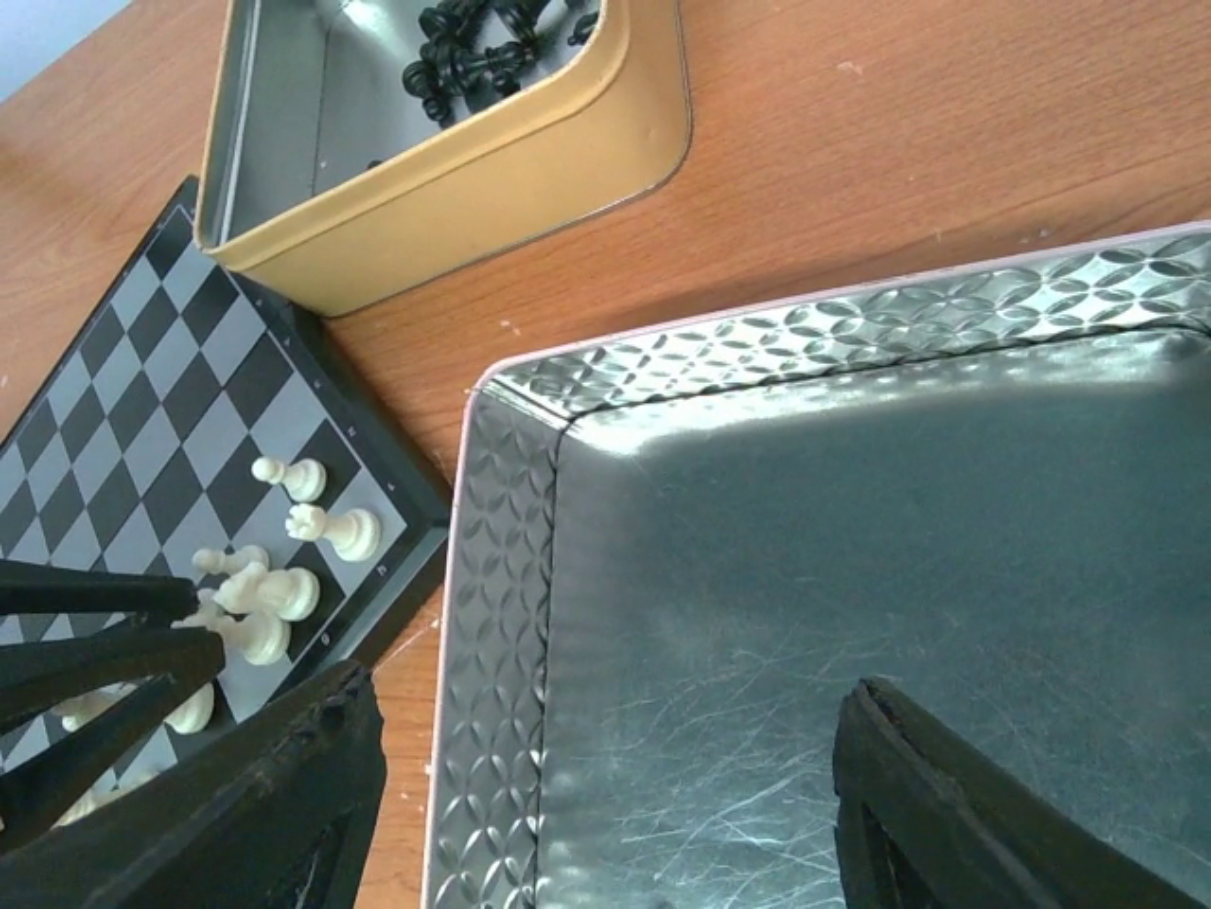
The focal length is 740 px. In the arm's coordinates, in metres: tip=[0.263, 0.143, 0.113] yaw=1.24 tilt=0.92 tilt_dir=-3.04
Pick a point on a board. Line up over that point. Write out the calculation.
Board: pixel (195, 374)
Where the gripper would land: (819, 699)
Gap right in the picture: about -0.259 m
Gap up in the picture: about 0.137 m
Picture right, in the arm's axes = (cos(yaw), sin(yaw)) = (cos(1.24), sin(1.24)) = (0.325, 0.946)
Picture up, in the arm's axes = (-sin(yaw), cos(yaw)) = (-0.946, 0.325)
Move = gap right * picture right + gap up * picture up = -0.259 * (0.325, 0.946) + 0.137 * (-0.946, 0.325) = (-0.214, -0.200) m
New position = tip + move = (0.263, 0.143) + (-0.214, -0.200) = (0.049, -0.057) m
Length of the move = sqrt((-0.214)^2 + (-0.200)^2) = 0.293 m
Already lined up (within 0.02 m)? 0.293 >= 0.02, so no
